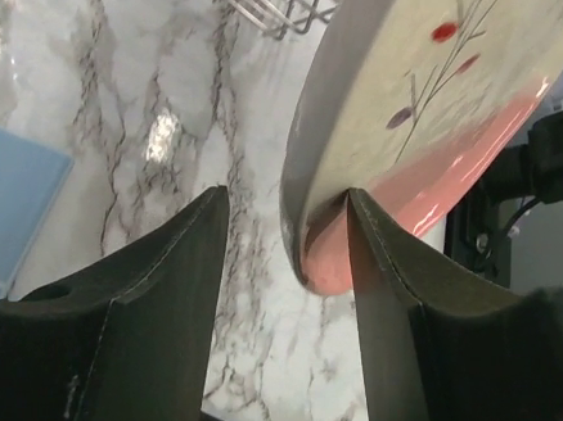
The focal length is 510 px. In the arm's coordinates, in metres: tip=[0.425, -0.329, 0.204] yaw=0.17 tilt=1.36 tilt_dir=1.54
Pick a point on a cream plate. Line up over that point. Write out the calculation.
Cream plate: pixel (383, 131)
Going straight down, the gripper lands at: (71, 269)
Offset right in the image ≈ 0.006 m
Offset up in the image ≈ 0.013 m
Image right, in the arm's axes = (cos(yaw), sin(yaw)) = (cos(0.17), sin(0.17)) = (0.986, 0.169)
Image up, in the arm's axes = (-sin(yaw), cos(yaw)) = (-0.169, 0.986)
Move = offset right × image right + offset up × image up = 0.006 × (0.986, 0.169) + 0.013 × (-0.169, 0.986) = (0.004, 0.014) m
Goal = tip + move = (0.425, -0.329) + (0.004, 0.014) = (0.429, -0.315) m
Distance to move = √(0.004² + 0.014²) = 0.015 m
Lined up already (within 0.02 m)? 0.015 < 0.02, so yes
